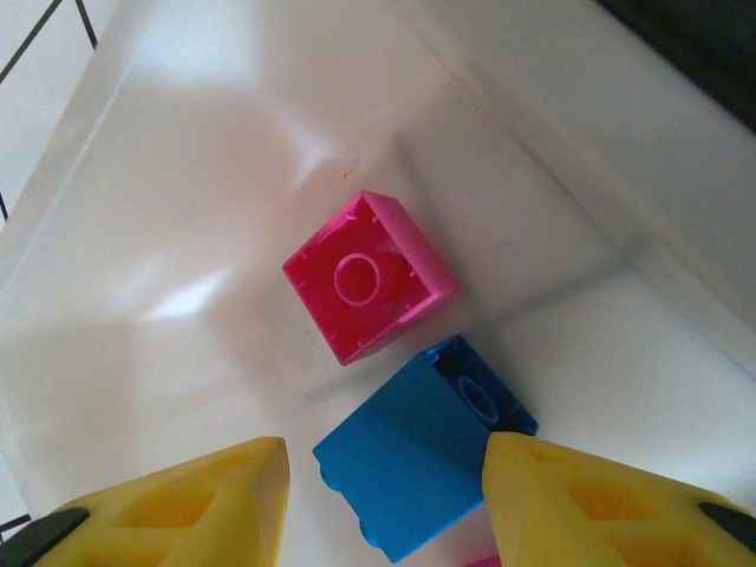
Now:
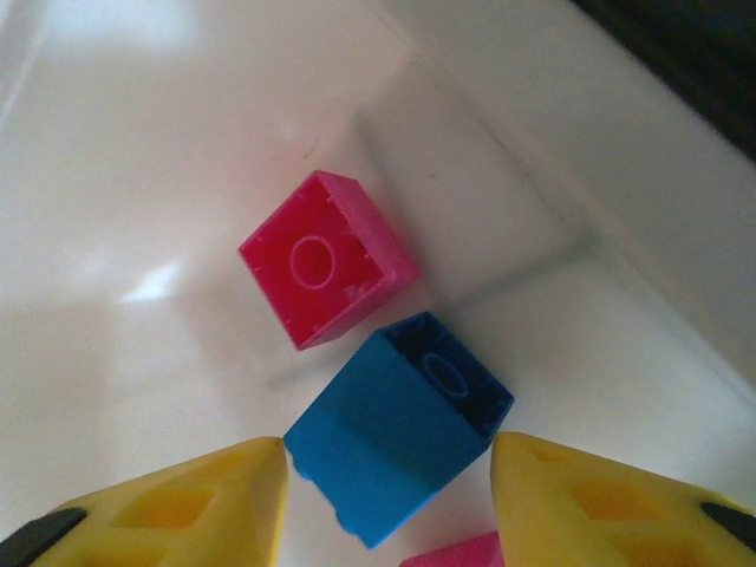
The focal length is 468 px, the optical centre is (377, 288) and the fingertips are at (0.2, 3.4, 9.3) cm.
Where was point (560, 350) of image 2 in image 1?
[598, 368]
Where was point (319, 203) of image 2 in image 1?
[364, 223]
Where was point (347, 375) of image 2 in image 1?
[385, 392]
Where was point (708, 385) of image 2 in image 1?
[753, 401]
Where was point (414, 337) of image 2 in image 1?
[448, 359]
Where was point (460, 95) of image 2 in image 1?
[496, 115]
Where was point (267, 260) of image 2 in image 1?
[311, 277]
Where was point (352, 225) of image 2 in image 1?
[398, 244]
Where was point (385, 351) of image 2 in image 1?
[423, 371]
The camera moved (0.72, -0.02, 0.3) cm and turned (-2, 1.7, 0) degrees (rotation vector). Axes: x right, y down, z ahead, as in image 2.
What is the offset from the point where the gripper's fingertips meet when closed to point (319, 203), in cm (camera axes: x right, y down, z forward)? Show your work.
In image 1: (364, 223)
Lens distortion: small
With the camera's turn undone = (364, 223) rotated by (2, -1.7, 0) degrees = (350, 206)
Parallax in x = 350 - 319 = 31 px
Pixels from centre = 350 - 377 = -27 px
Depth = (focal length * move right - pixels from centre * move ahead) / parallax = (468 * 0.72 - (-27) * 0.3) / 31 = (336.96 - (-8.1)) / 31 = 345.06 / 31 = 11.1 cm
Right of the camera = (x - centre x) * depth / focal length = (319 - 377) * 11.1 / 468 = -1.4 cm
Down from the camera = (y - centre y) * depth / focal length = (203 - 288) * 11.1 / 468 = -2.0 cm
From the fingertips = (right, down, depth) - fingertips = (-1.4, -2.0, 11.1) - (0.2, 3.4, 9.3) = (-1.6, -5.4, 1.8) cm
Between the fingers? no
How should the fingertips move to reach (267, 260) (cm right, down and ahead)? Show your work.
In image 1: (311, 277)
Lens distortion: small
With the camera's turn undone = (311, 277) rotated by (2, -1.7, 0) degrees = (297, 261)
Parallax in x = 297 - 267 = 30 px
Pixels from centre = 297 - 377 = -80 px
Depth = (focal length * move right - pixels from centre * move ahead) / parallax = (468 * 0.72 - (-80) * 0.3) / 30 = (336.96 - (-24)) / 30 = 360.96 / 30 = 12.0 cm
Right of the camera = (x - centre x) * depth / focal length = (267 - 377) * 12.0 / 468 = -2.8 cm
Down from the camera = (y - centre y) * depth / focal length = (260 - 288) * 12.0 / 468 = -0.7 cm
From the fingertips = (right, down, depth) - fingertips = (-2.8, -0.7, 12.0) - (0.2, 3.4, 9.3) = (-3.0, -4.1, 2.7) cm
Between the fingers? no
